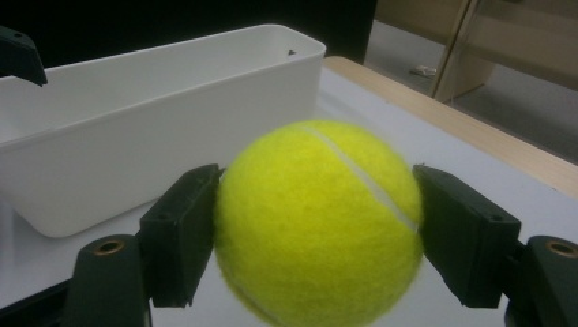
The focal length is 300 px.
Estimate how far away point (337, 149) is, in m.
0.069
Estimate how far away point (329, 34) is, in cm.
132.3
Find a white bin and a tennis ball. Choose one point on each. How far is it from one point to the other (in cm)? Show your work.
White bin: pixel (141, 115), depth ≈ 20.3 cm
Tennis ball: pixel (318, 213), depth ≈ 6.4 cm
Offset in the image plane ≈ 11.6 cm
Depth offset = 20.3 − 6.4 = 13.9 cm
Total distance = √(offset in the image plane² + depth offset²) = √(11.6² + 13.9²) = 18.1 cm
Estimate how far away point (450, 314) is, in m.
0.193
